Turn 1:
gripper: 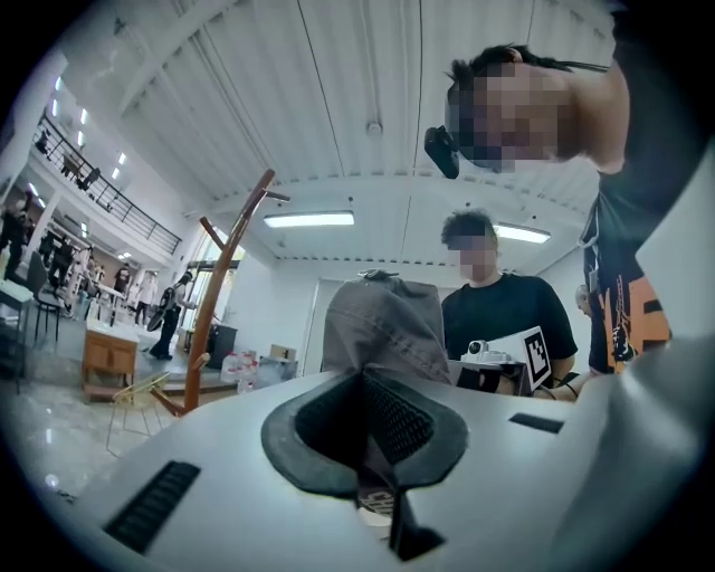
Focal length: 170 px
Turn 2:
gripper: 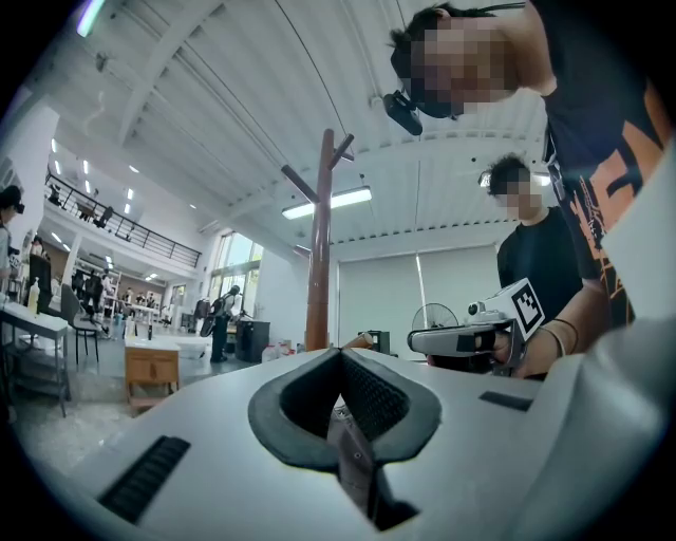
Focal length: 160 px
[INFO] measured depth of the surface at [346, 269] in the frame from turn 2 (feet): 11
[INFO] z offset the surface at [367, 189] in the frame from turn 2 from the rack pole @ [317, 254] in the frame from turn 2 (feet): 4
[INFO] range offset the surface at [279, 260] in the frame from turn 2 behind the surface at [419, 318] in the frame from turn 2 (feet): 4
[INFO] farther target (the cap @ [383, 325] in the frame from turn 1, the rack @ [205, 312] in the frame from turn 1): rack
